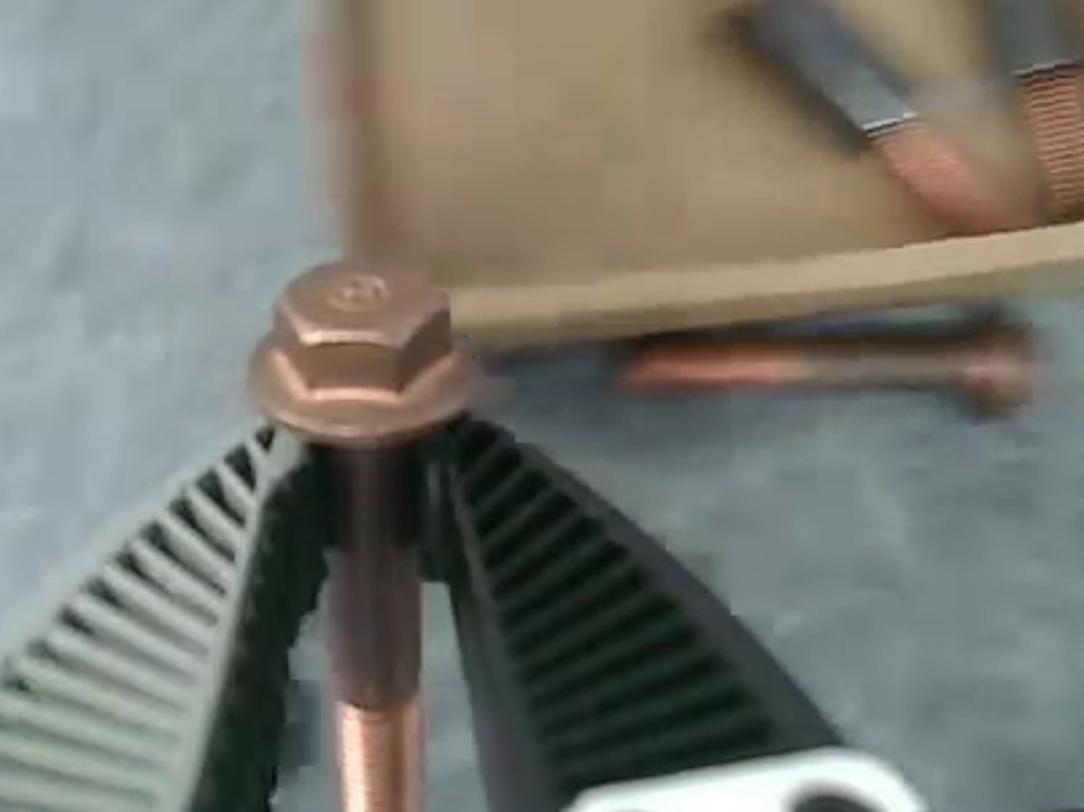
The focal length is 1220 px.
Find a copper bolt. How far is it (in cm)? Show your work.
Pixel: (985, 365)
Endpoints: (624, 369), (1034, 369)
Size in pixels = 1034 − 624 = 410 px
Physical size ≈ 7.8 cm
Depth = focal length × physical size ÷ size in pixels = 1220 × 7.8 ÷ 410 = 23.2 cm
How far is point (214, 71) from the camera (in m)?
0.25
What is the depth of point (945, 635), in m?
0.22
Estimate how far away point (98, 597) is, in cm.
9.7
